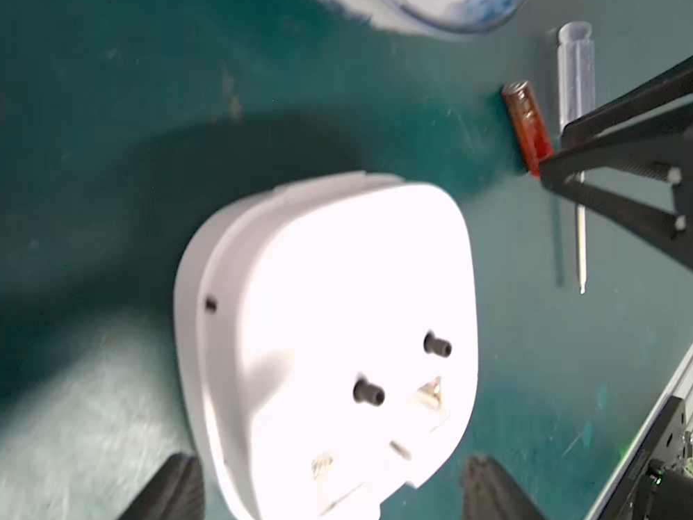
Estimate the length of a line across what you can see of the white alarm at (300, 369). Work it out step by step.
Actual span ≈ 9.7 cm
Edges: (181, 385), (477, 347)
Apparent span = √((477 − 181)² + (385 − 347)²) = 298 px
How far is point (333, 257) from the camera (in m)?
0.120
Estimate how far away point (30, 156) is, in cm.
10.6
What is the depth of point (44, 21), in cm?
10.7
